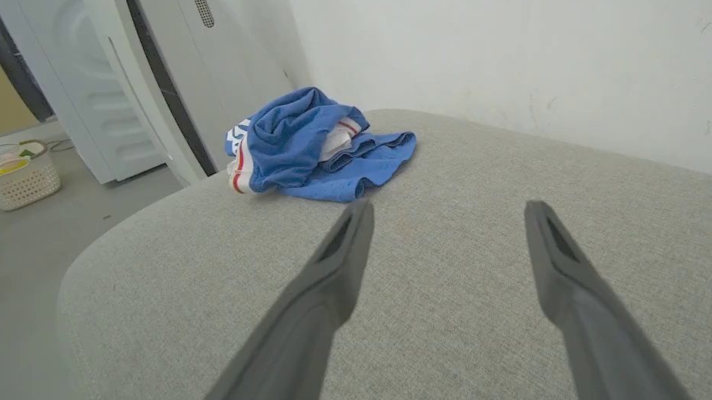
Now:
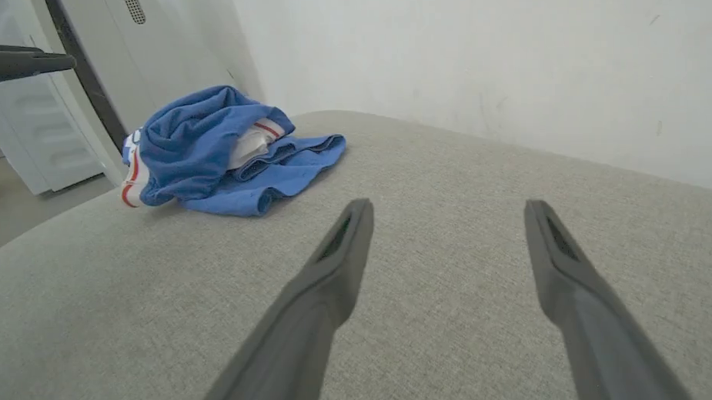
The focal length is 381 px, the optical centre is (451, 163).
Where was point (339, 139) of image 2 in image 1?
[410, 136]
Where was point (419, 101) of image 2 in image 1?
[469, 100]
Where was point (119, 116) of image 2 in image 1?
[189, 112]
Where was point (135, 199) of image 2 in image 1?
[244, 186]
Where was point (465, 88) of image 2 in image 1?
[515, 88]
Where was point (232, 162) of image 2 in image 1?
[322, 155]
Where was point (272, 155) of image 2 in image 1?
[355, 150]
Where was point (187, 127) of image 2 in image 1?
[286, 124]
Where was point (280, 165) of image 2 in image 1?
[362, 158]
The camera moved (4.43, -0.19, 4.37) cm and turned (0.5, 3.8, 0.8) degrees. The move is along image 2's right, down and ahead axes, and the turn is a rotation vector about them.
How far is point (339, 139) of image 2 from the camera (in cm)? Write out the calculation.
Match in image 1: (410, 136)
Lens distortion: small
Without the rotation = (410, 136) rotated by (-0.5, -3.8, -0.8) degrees = (384, 140)
Shift in x = 384 - 339 = 45 px
Pixels from centre = 384 - 451 = -67 px
Depth = (focal length × move right - pixels from centre × move ahead) / shift = (381 × 4.43 - (-67) × 4.37) / 45 = (1687.83 - (-292.79)) / 45 = 1980.62 / 45 = 44.0 cm
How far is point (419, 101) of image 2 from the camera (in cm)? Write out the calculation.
Match in image 1: (469, 100)
Lens distortion: small
Without the rotation = (469, 100) rotated by (-0.5, -3.8, -0.8) degrees = (443, 103)
Shift in x = 443 - 419 = 24 px
Pixels from centre = 443 - 451 = -8 px
Depth = (focal length × move right - pixels from centre × move ahead) / shift = (381 × 4.43 - (-8) × 4.37) / 24 = (1687.83 - (-34.96)) / 24 = 1722.79 / 24 = 71.8 cm
